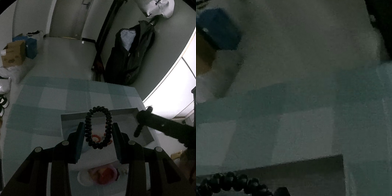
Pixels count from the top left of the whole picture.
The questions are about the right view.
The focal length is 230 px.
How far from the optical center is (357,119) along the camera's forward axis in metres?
0.244

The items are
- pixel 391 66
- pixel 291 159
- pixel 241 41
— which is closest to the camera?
pixel 291 159

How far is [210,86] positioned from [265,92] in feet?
2.648

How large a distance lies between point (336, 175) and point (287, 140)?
10.0 cm

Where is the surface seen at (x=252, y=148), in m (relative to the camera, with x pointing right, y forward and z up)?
(-0.050, 0.272, -0.062)

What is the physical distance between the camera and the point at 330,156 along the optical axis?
0.516 feet

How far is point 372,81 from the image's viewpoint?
0.271m

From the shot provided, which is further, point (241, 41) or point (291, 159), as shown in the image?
point (241, 41)

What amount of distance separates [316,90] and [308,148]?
84 millimetres

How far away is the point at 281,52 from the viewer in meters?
1.168

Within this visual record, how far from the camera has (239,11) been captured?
4.984 ft

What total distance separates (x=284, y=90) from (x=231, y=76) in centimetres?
89.4

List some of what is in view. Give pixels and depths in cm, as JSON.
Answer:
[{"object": "white box", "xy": [315, 171], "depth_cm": 17.2}]

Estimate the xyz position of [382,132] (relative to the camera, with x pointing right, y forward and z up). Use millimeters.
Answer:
(92, 220, -32)

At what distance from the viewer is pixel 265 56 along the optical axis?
1200 mm

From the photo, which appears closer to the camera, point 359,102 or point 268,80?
point 359,102

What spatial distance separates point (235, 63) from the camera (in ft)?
3.930

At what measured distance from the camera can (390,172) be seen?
0.623 ft
